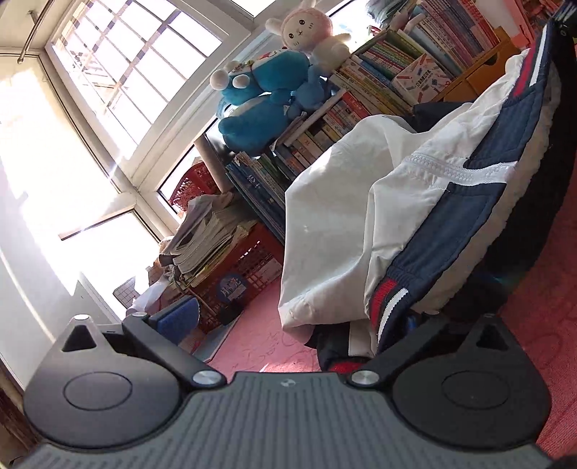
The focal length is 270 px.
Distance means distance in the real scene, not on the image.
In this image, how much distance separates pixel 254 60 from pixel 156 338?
2.319ft

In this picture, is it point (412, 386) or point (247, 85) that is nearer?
point (412, 386)

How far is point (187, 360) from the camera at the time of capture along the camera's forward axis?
6.7cm

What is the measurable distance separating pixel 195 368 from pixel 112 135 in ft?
3.751

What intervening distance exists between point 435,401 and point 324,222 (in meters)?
0.227

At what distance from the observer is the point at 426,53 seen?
1.510ft

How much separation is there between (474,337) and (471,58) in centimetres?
74.1

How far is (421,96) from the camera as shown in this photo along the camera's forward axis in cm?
49.8

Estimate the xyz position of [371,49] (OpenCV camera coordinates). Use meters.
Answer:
(0.215, -0.467, 0.545)

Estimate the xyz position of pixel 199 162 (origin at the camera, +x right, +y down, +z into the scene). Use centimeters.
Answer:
(-22.9, -18.5, 65.9)

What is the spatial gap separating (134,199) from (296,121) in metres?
0.674

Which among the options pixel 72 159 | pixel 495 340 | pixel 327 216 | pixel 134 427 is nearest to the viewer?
pixel 134 427

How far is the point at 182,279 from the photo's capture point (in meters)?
0.671

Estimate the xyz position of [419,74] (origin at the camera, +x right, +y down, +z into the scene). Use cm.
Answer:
(30.3, -36.2, 48.1)

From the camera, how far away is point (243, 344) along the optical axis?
443mm

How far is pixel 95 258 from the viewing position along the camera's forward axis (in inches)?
24.81

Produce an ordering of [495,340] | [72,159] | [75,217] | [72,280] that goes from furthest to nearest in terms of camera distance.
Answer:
[72,159] → [75,217] → [72,280] → [495,340]

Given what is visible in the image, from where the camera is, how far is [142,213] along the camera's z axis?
2.944 ft

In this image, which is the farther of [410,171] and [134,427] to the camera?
[410,171]

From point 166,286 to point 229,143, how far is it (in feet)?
1.399

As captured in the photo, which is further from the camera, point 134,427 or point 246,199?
point 246,199

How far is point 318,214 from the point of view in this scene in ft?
0.907

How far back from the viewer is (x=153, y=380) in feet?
0.176
